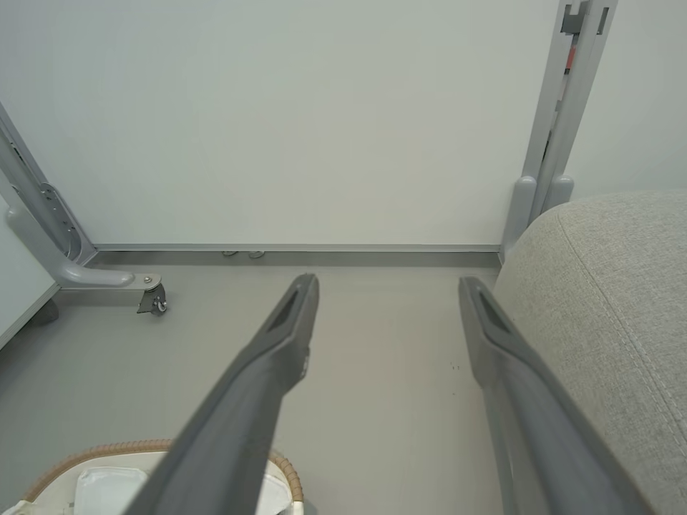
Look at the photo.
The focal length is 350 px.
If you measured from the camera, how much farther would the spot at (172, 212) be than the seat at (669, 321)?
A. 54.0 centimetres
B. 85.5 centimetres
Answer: A. 54.0 centimetres
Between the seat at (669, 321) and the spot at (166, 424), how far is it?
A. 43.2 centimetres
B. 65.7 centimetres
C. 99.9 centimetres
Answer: B. 65.7 centimetres
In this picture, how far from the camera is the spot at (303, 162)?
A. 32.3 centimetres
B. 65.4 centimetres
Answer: B. 65.4 centimetres
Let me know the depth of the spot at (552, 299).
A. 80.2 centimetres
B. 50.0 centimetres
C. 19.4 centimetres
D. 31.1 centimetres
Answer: D. 31.1 centimetres
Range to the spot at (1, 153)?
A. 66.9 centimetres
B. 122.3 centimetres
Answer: A. 66.9 centimetres
